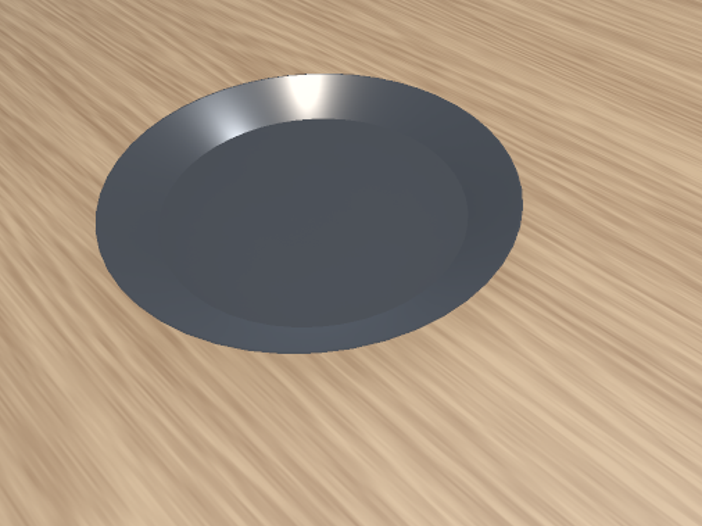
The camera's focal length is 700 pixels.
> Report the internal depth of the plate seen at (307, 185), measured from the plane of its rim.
About 1.7 centimeters
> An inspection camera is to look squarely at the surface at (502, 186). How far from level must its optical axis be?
About 57°
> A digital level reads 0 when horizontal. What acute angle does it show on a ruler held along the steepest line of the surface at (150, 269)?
About 33°
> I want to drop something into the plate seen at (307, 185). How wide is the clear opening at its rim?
About 21.7 centimeters
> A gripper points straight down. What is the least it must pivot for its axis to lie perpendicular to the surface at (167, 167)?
About 33°
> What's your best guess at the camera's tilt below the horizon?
About 46°
